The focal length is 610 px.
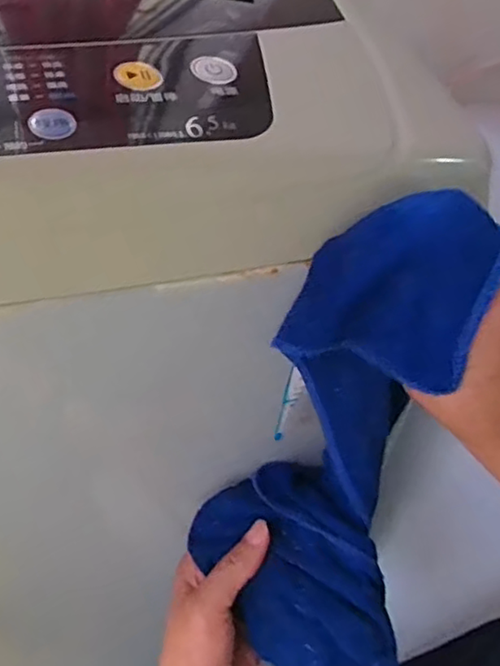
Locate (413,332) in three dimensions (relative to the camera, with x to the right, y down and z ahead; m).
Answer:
(0.073, -0.001, 0.288)

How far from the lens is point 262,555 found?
35.7cm

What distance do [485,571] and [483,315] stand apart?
0.489 m

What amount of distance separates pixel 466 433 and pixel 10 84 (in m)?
0.271

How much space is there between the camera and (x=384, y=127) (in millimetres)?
313

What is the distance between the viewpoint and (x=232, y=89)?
0.299 meters

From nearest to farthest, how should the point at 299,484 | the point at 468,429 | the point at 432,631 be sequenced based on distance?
the point at 468,429, the point at 299,484, the point at 432,631

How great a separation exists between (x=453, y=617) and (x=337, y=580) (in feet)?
1.253

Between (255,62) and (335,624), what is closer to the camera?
(255,62)

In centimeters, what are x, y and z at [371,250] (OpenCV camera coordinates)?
(5.4, -3.7, 28.4)

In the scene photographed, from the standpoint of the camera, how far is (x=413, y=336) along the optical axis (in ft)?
0.948

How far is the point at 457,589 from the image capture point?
671 mm

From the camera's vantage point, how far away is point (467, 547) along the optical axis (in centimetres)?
66.8

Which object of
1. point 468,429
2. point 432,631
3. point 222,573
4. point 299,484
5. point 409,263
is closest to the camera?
point 409,263

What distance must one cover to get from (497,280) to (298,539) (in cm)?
19.2

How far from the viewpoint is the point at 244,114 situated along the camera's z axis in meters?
0.287

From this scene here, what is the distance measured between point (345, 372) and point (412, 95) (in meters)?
0.155

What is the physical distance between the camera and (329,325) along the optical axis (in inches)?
12.32

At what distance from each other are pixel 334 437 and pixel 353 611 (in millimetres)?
100

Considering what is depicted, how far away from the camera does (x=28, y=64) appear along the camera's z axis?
0.276 meters

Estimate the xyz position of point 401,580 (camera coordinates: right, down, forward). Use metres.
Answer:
(0.161, 0.268, 0.687)

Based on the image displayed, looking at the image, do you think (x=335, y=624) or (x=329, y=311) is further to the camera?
(x=335, y=624)

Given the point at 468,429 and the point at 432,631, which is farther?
the point at 432,631
